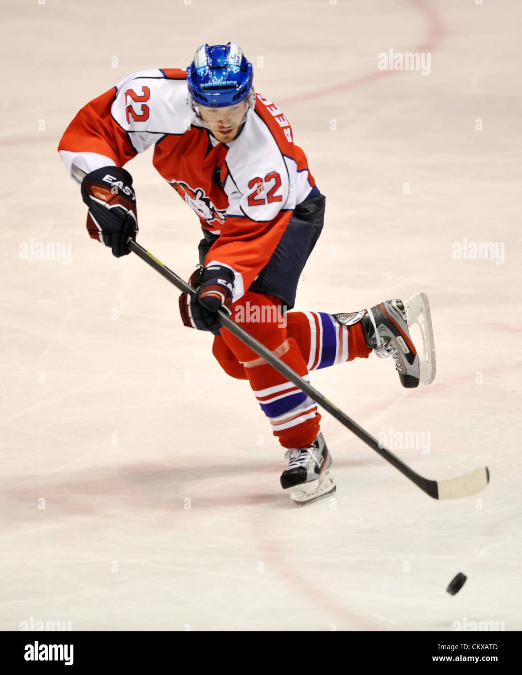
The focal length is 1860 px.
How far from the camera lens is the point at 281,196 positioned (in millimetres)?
4793

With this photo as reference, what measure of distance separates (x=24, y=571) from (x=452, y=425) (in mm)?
2088

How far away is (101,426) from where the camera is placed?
610 cm

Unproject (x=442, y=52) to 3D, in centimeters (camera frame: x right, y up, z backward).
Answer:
(132, 208, -1360)

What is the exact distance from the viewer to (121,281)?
8.34 m

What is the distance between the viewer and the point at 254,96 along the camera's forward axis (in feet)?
15.7

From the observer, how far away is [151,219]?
32.3 feet

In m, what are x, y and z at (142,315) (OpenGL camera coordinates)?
(-0.49, 0.09, -7.74)

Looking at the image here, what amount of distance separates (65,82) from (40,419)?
7.18m

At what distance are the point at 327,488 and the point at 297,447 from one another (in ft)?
0.48

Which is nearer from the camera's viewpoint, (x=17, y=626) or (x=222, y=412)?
(x=17, y=626)

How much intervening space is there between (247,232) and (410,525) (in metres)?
0.88

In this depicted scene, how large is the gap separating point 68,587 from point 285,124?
1.48 m

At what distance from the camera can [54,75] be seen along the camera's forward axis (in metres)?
13.2

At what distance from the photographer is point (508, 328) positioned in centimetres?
752

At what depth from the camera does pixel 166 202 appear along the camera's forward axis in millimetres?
10289

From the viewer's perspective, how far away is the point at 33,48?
13.9m

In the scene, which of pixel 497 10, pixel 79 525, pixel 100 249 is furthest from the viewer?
pixel 497 10

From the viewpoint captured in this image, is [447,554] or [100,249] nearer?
[447,554]

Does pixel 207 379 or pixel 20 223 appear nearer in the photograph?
pixel 207 379

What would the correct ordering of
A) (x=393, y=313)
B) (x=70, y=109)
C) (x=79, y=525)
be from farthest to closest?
(x=70, y=109) > (x=393, y=313) > (x=79, y=525)

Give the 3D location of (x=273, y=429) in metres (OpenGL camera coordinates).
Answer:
(0.04, -0.26, -5.30)

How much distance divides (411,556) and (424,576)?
0.63ft
